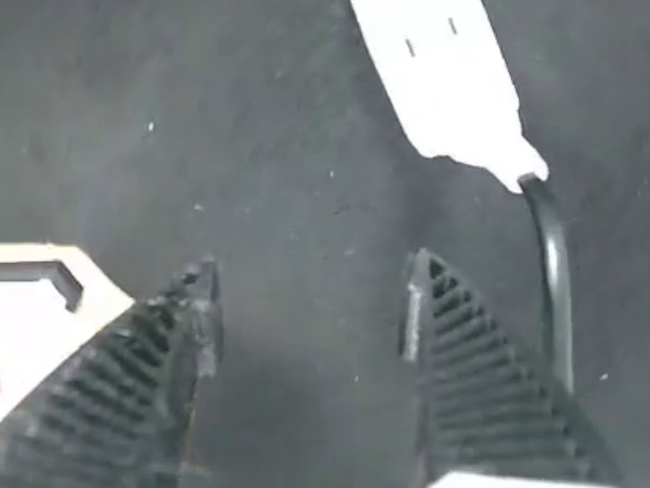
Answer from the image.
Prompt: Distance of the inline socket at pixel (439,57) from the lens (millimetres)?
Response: The camera is 183 millimetres from the inline socket at pixel (439,57).

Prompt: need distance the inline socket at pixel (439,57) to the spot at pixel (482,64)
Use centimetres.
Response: Estimated: 1 centimetre.

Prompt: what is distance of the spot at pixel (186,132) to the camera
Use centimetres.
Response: Roughly 20 centimetres from the viewpoint.

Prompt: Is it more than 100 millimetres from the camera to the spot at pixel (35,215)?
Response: Yep

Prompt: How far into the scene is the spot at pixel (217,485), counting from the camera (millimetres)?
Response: 255 millimetres from the camera.

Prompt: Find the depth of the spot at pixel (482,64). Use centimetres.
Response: Looks like 18 centimetres.

